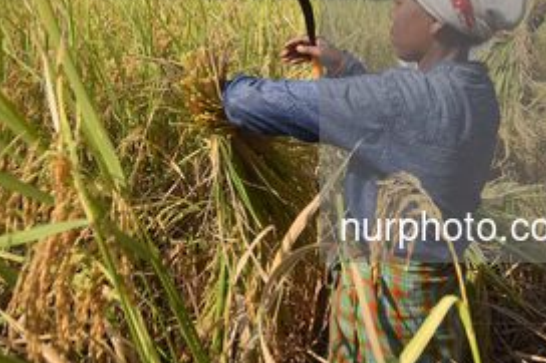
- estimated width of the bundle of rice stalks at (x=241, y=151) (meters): 0.2
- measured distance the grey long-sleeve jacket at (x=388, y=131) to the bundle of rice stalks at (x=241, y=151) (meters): 0.4
